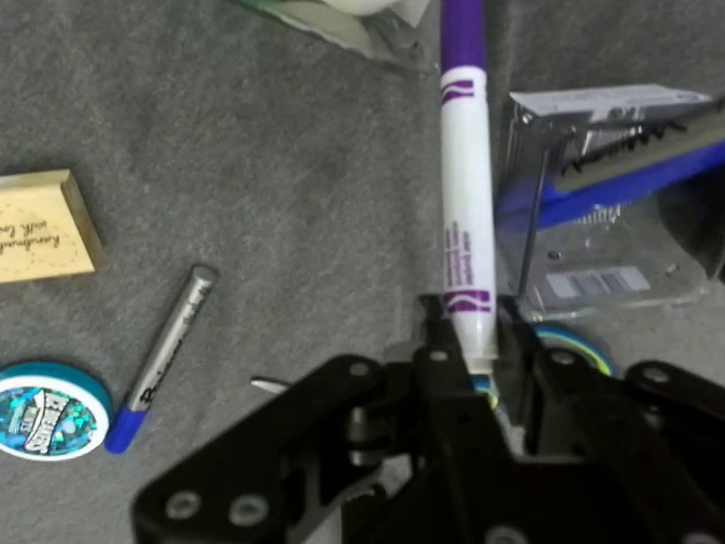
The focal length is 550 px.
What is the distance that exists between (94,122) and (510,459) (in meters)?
0.264

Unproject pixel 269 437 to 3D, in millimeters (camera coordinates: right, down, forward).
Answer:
(-16, 29, 97)

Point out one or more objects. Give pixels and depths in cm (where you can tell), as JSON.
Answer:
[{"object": "grey marker", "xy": [691, 133], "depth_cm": 19.9}, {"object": "wooden stamp", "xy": [30, 227], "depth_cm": 27.5}, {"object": "blue-capped marker", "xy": [166, 350], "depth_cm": 34.7}, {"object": "purple cap", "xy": [463, 35], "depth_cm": 17.4}, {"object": "clear holder", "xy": [675, 291]}]

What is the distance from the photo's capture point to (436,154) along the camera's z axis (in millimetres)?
302

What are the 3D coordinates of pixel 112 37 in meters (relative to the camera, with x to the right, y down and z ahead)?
(-0.114, -0.107, 0.255)

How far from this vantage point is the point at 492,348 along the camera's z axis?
0.501 feet

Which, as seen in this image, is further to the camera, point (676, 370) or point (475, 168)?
point (475, 168)

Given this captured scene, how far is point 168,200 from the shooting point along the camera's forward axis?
11.86 inches

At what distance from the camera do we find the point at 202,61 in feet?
0.869

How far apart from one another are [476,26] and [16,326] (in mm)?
311

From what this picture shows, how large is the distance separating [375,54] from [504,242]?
0.431 feet

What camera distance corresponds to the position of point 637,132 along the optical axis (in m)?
0.231

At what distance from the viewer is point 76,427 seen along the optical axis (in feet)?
1.191

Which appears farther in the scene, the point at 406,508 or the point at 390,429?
the point at 390,429

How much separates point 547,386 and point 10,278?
0.926 feet

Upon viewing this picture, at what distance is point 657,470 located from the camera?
83mm

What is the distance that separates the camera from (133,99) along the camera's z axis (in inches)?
10.65
